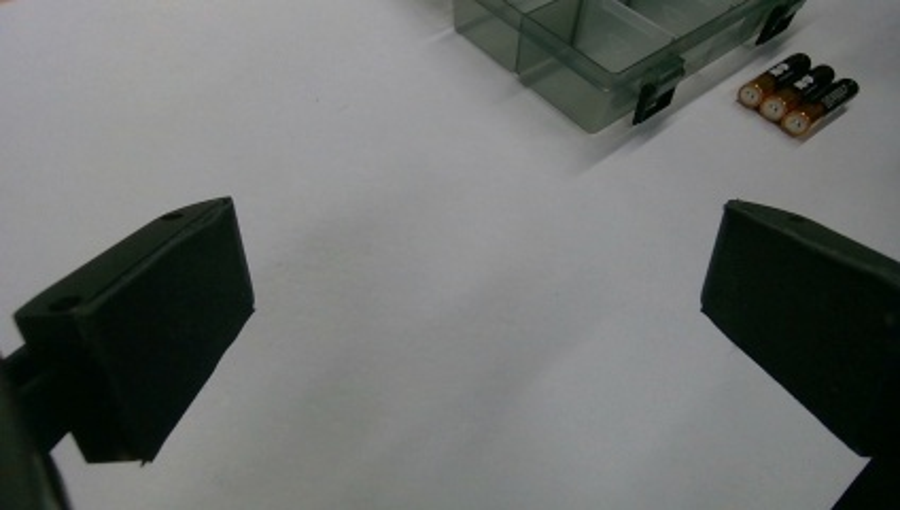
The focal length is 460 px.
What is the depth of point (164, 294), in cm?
6.5
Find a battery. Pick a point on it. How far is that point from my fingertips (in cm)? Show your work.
Where the fingertips would meet: pixel (470, 235), depth ≈ 10.8 cm
Battery: pixel (788, 69), depth ≈ 26.3 cm
Ahead = object depth − fingertip depth = 26.3 − 10.8 = 15.5 cm
Right of the fingertips ≈ 19.0 cm
Down from the fingertips ≈ -10.3 cm
Distance = √(ahead² + right² + down²) = √(15.5² + 19.0² + (-10.3)²) = 26.6 cm
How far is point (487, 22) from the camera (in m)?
0.27
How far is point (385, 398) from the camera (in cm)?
18.0
